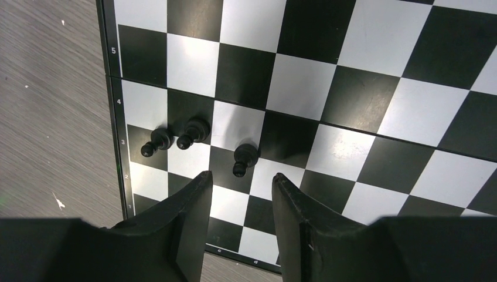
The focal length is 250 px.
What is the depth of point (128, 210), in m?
0.22
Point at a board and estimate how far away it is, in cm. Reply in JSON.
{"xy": [349, 83], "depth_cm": 13.1}
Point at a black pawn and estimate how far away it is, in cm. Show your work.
Location: (245, 152)
Edge pixels: (244, 174), (247, 144)
Size in pixels = √((247 - 244)² + (174 - 144)²) = 30 px
Physical size ≈ 1.9 cm
Distance from the camera = focal length × physical size / size in pixels = 250 × 1.9 / 30 = 15.8 cm
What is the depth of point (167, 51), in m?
0.15
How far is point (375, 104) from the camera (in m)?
0.13
